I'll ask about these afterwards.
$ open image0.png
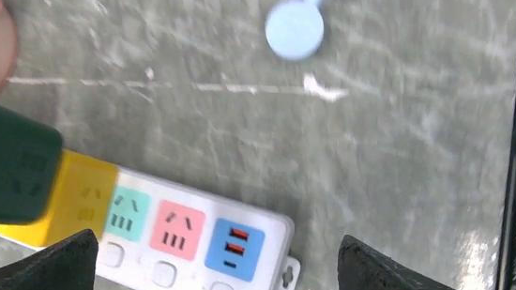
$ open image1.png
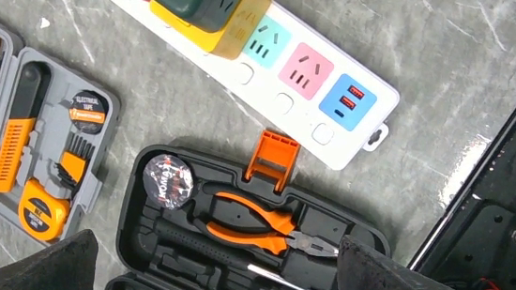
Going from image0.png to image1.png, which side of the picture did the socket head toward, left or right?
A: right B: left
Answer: A
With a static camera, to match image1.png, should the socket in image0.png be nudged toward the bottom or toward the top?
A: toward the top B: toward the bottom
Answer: A
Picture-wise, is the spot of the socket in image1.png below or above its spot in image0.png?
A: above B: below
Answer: A
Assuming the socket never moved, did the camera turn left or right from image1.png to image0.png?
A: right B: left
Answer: A
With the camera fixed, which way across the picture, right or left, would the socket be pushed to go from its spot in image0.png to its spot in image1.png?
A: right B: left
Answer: A
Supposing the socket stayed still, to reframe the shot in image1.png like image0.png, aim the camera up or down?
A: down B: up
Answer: B
